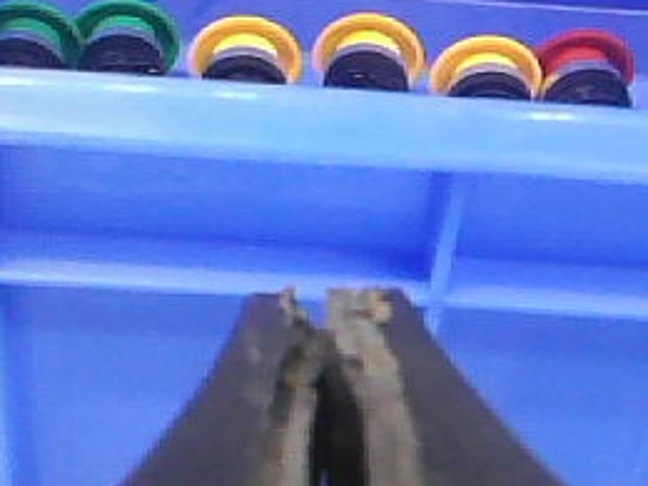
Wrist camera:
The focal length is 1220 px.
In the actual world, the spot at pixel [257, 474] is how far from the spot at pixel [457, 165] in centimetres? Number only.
8.1

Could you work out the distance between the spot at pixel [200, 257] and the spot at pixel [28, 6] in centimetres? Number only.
24.6

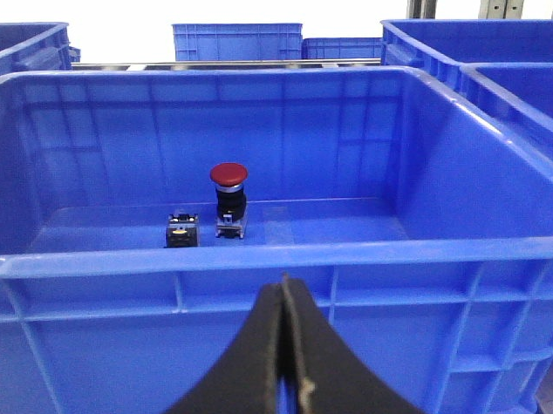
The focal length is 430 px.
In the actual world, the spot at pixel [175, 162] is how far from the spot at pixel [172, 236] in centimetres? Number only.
10.8

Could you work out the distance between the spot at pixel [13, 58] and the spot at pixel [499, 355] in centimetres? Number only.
59.2

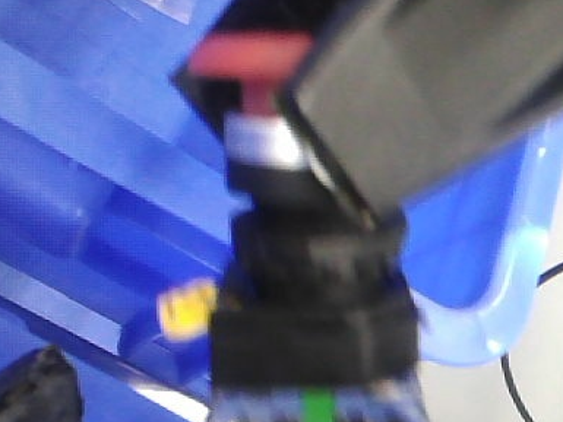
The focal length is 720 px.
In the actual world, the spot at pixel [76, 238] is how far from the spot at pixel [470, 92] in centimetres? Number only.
11.6

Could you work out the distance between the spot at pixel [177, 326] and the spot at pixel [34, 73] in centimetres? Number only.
7.2

